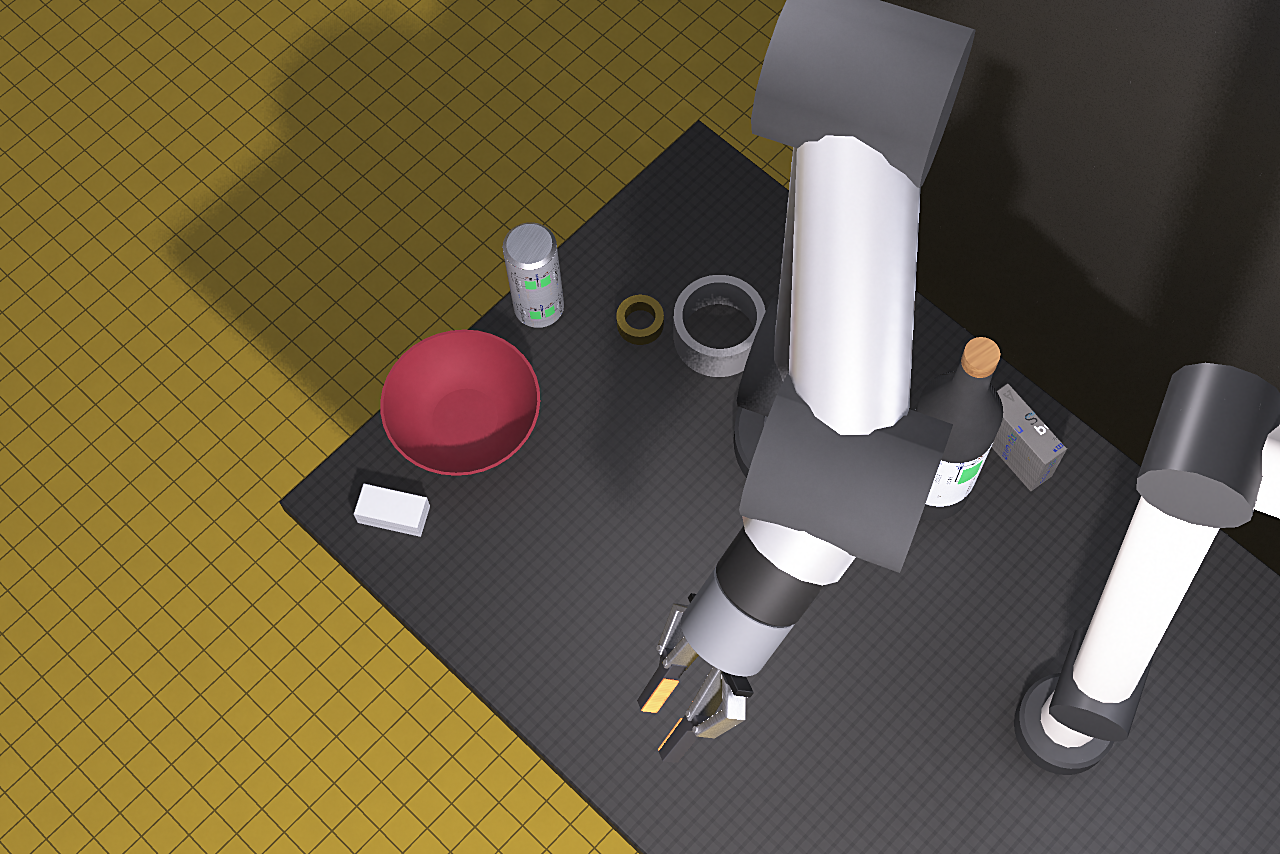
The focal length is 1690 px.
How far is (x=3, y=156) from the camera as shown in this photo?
2654mm

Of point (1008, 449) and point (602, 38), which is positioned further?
point (602, 38)

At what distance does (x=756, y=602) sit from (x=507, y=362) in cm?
61.8

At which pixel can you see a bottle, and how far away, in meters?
(971, 422), 1.487 meters

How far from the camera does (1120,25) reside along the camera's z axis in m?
1.692

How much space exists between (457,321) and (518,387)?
82.5 cm

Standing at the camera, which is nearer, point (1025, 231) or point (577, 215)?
point (1025, 231)

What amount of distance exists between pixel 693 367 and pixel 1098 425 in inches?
31.39

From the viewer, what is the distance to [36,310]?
254.4 centimetres

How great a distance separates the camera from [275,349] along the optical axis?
2.511m

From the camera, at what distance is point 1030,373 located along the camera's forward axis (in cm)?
233.6

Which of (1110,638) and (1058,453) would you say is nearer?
(1110,638)

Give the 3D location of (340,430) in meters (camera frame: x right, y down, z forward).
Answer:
(-0.434, 0.005, 2.457)

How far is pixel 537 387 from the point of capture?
1.692m

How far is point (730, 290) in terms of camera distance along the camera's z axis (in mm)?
1747

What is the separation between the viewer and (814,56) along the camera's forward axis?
1.058 m

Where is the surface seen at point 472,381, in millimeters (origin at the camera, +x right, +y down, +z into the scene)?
(-172, -47, 1742)

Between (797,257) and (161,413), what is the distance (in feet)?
5.171
